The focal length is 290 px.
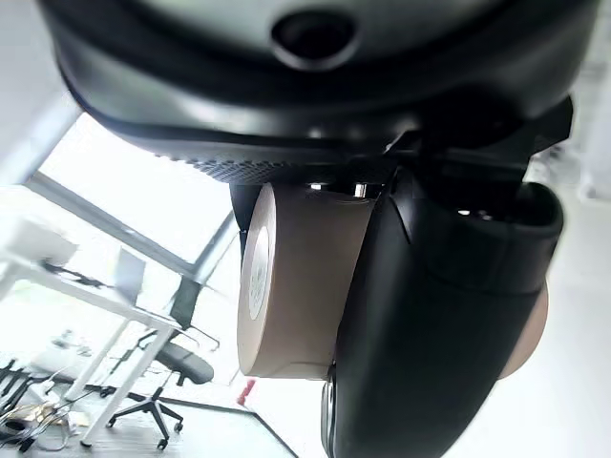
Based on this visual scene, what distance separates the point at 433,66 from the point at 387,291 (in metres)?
0.042

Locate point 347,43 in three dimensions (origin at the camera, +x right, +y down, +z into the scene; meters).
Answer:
(0.004, -0.030, 0.044)

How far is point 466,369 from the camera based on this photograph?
6.4 cm

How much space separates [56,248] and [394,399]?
139.8 cm

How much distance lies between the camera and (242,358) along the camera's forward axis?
9.4 centimetres

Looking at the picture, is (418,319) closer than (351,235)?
Yes

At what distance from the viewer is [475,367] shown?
0.063m

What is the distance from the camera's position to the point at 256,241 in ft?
0.325

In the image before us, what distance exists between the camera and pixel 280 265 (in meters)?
0.080

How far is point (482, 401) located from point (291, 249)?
0.196 feet

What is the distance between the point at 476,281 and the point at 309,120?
1.72 inches

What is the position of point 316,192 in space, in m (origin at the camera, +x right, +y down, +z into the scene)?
(-0.001, -0.015, 0.091)

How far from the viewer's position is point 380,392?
70 millimetres

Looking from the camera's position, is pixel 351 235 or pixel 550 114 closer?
pixel 550 114

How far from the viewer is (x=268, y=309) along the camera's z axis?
0.080 m

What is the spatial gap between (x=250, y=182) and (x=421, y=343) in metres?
0.067

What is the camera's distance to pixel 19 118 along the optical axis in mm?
1253

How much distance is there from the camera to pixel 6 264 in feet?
3.130

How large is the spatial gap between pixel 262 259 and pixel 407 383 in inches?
2.07

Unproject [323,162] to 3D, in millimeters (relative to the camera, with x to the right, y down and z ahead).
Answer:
(1, -17, 63)

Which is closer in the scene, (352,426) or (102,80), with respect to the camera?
(102,80)
